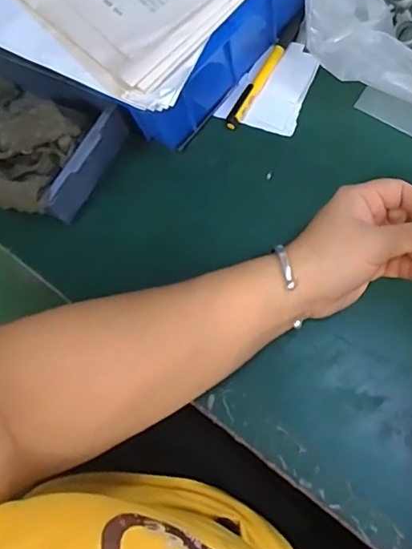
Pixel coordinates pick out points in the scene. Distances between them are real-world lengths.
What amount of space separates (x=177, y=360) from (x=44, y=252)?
0.151 meters

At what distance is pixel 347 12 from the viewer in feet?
1.054

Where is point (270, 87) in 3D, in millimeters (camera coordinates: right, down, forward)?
(54, -160, 418)

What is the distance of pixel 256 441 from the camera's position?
36.3 centimetres

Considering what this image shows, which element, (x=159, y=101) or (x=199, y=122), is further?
(x=199, y=122)

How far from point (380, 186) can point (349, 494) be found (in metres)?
0.198

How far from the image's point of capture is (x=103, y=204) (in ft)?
1.408

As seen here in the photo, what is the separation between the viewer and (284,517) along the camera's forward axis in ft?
1.570

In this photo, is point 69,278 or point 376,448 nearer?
point 376,448

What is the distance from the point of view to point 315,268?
32.5 cm

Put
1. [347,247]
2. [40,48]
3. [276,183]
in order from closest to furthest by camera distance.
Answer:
1. [347,247]
2. [40,48]
3. [276,183]

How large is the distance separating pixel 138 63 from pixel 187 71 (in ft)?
0.101

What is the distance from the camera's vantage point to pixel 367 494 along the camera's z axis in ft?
1.123

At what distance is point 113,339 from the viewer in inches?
12.61

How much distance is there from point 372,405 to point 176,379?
0.132 meters

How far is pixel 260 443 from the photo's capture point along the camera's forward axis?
1.187 feet

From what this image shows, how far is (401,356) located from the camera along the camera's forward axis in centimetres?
35.7

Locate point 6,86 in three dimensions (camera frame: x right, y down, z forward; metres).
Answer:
(-0.162, -0.160, 0.446)

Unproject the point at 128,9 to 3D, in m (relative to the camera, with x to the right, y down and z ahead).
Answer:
(-0.053, -0.181, 0.341)

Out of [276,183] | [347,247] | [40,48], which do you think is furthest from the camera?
[276,183]

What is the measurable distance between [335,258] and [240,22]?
18.7 centimetres

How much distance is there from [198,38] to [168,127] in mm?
94

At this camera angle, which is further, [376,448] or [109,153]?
[109,153]
